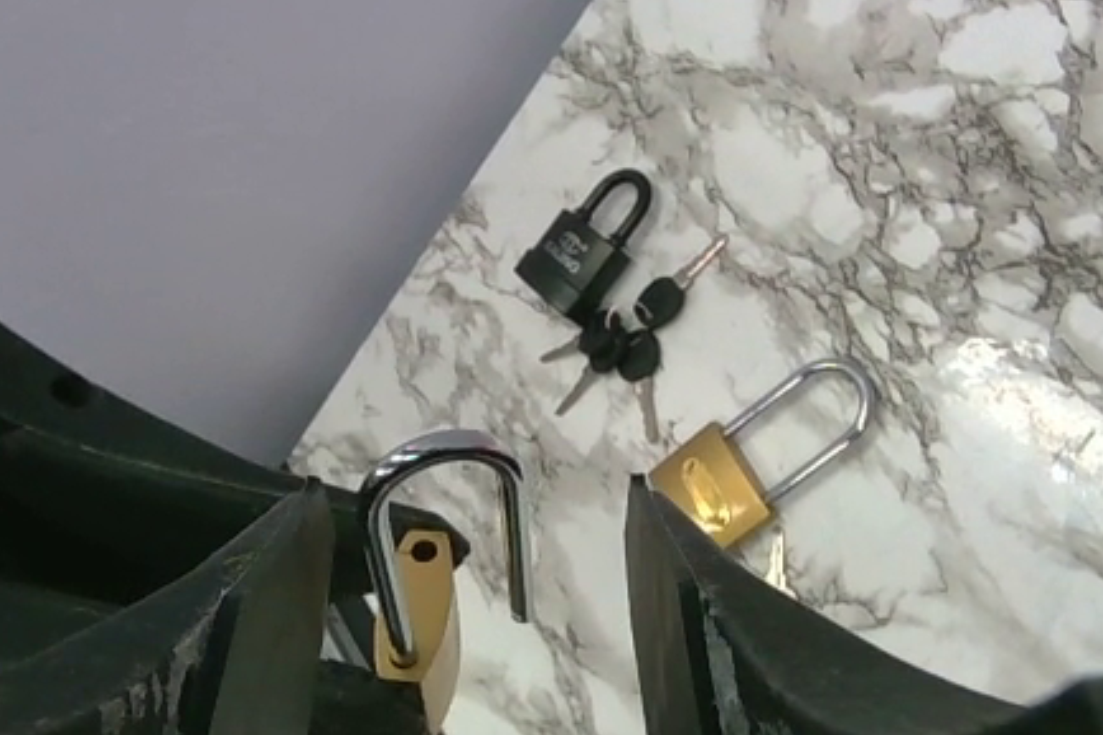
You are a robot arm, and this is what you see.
How long is the black padlock at column 575, row 263?
A. 125 millimetres B. 178 millimetres C. 88 millimetres
Answer: C
From where this photo was taken, how far away is the black padlock at column 575, row 263?
A. 356 millimetres B. 556 millimetres
Answer: B
What distance is the small padlock at column 705, row 479 from the camera at?
A. 215 millimetres B. 476 millimetres C. 320 millimetres D. 707 millimetres
Answer: B
